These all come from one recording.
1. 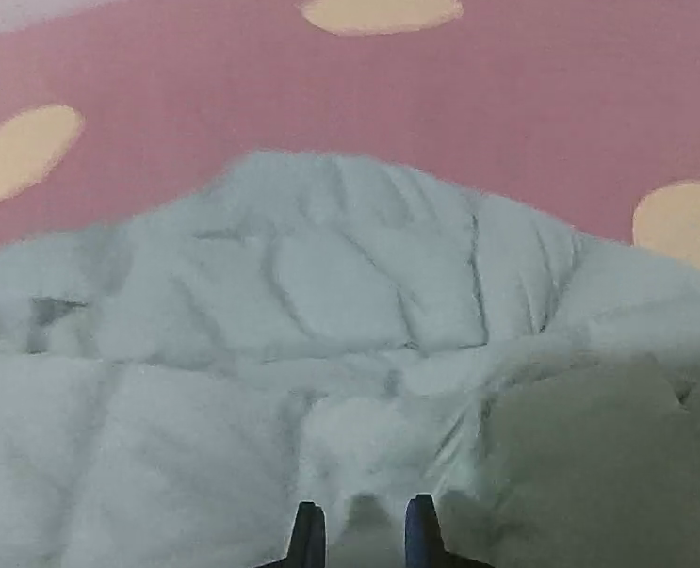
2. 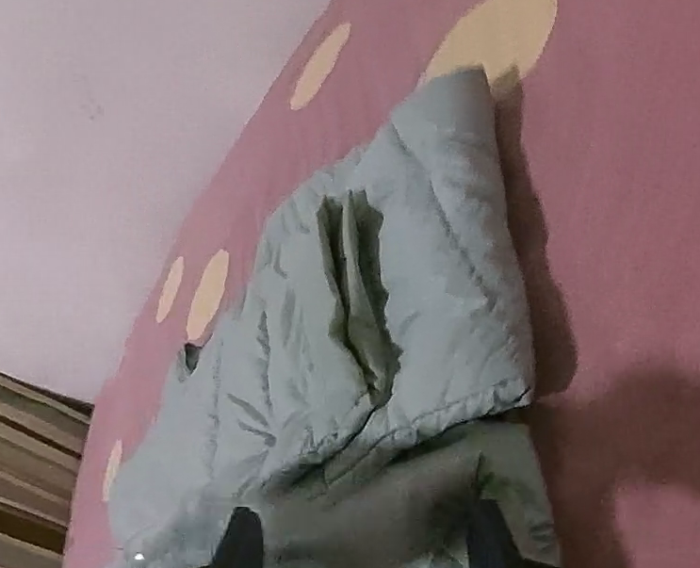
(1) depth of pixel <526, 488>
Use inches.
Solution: about 6.0in
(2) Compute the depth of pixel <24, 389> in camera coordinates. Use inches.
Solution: about 50.0in
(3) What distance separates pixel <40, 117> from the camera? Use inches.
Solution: about 31.1in
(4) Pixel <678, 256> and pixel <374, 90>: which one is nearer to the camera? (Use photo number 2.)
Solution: pixel <678, 256>
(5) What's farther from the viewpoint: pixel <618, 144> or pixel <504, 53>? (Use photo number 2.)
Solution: pixel <504, 53>
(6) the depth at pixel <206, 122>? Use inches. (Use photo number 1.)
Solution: about 11.5in
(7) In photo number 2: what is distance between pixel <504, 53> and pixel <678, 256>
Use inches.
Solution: about 6.6in
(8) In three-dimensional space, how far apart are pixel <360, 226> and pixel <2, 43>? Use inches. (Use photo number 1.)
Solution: about 20.7in
